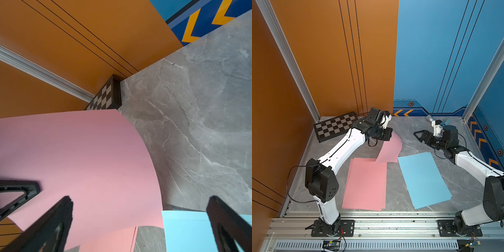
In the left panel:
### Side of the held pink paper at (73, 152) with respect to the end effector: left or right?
left

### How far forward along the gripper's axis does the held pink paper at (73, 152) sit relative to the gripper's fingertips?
~10.4 cm

